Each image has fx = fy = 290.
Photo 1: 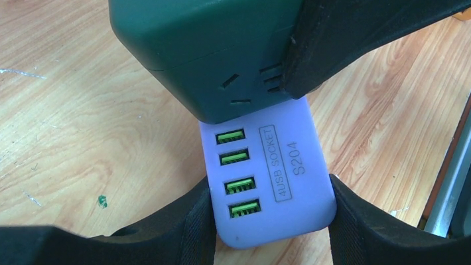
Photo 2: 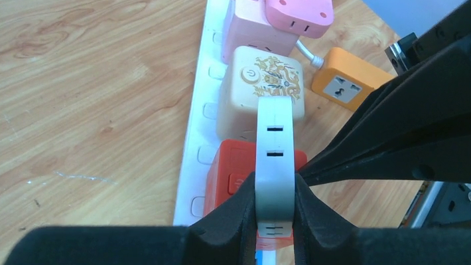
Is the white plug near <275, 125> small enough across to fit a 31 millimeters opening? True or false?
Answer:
True.
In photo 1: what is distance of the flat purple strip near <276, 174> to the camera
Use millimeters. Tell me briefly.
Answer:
The estimated depth of the flat purple strip near <276, 174> from the camera is 115 millimeters.
